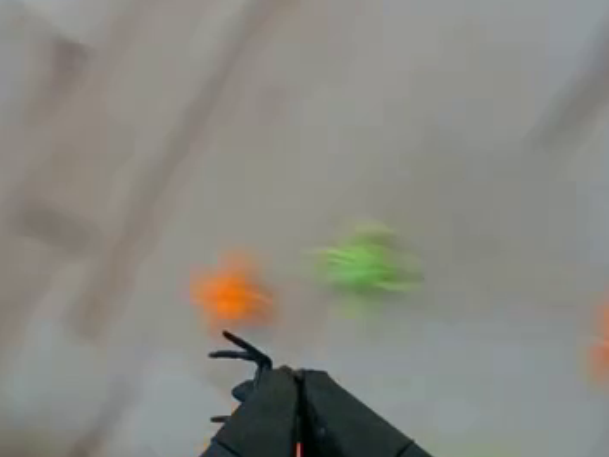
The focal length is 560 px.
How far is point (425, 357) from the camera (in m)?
0.188
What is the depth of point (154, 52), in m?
0.198
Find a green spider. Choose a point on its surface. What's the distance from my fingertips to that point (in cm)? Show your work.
Where the fingertips would meet: at (300, 400), depth ≈ 11.0 cm
Green spider: at (370, 269), depth ≈ 18.8 cm
Ahead = object depth - fingertip depth = 18.8 - 11.0 = 7.8 cm
Right of the fingertips ≈ 3.1 cm
Down from the fingertips ≈ -3.0 cm
Total distance = √(ahead² + right² + down²) = √(7.8² + 3.1² + (-3.0)²) = 8.9 cm
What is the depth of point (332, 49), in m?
0.179
